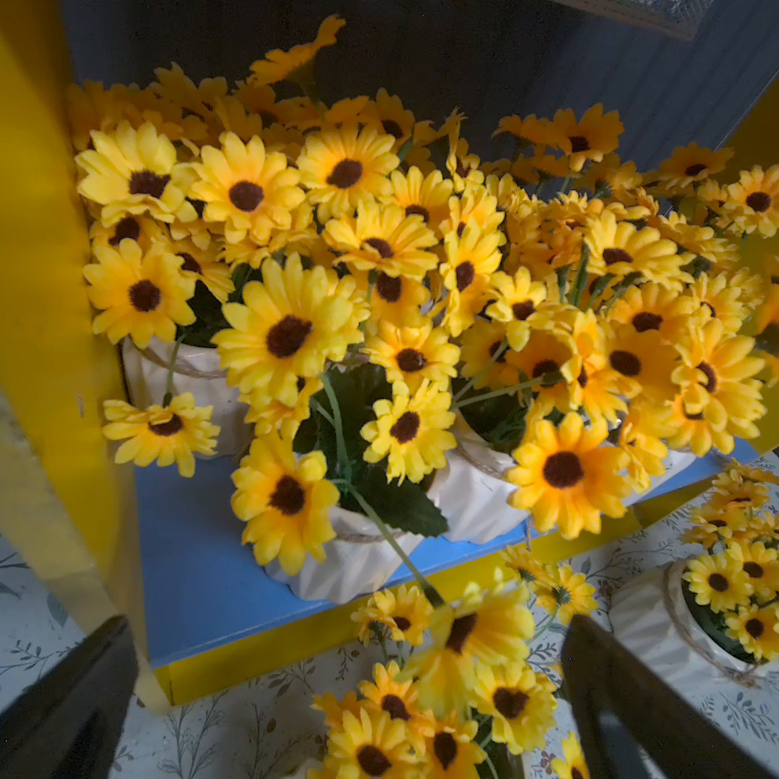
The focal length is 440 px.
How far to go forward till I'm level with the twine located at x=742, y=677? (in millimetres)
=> About 138 mm.
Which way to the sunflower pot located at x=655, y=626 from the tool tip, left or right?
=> Right, as far as I can tell.
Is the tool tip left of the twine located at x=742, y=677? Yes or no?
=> Yes
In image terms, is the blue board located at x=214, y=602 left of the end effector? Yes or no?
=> Yes
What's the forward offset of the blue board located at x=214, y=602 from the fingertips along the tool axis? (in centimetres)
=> Estimated 8.4 cm.
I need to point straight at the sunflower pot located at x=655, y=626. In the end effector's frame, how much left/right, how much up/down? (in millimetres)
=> You'd move 257 mm to the right and 240 mm down.
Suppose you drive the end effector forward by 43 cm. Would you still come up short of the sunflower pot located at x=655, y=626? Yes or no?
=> No
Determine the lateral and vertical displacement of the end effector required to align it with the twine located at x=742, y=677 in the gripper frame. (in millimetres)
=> To line the gripper up with the twine located at x=742, y=677 in its own frame, it should move 298 mm to the right and 241 mm down.
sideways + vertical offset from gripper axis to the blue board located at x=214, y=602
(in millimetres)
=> The in-plane displacement from the gripper axis to the blue board located at x=214, y=602 amounts to 64 mm to the left and 95 mm down.
